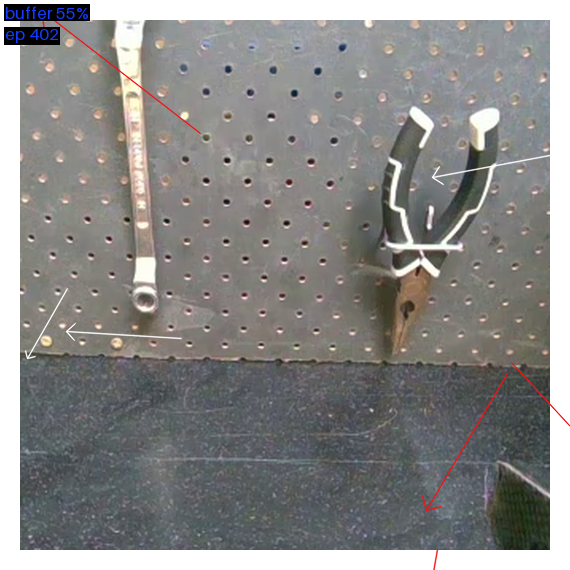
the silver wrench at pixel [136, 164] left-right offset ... 7.1cm to the left
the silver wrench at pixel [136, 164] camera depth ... 30.8cm
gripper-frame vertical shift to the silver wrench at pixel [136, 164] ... 1.4cm up
